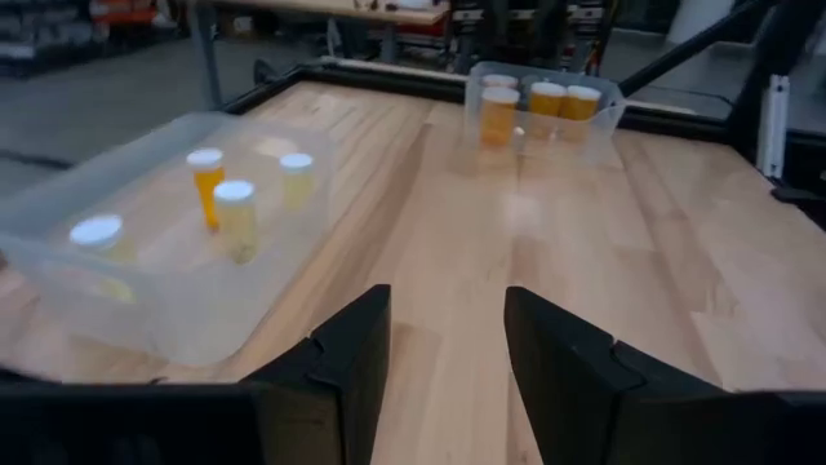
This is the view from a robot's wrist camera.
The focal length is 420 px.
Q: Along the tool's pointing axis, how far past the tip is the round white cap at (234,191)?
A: 0.193 m in the pointing direction.
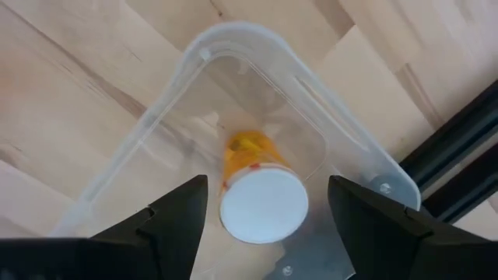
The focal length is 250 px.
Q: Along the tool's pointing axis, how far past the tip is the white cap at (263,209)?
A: 0.015 m in the pointing direction.
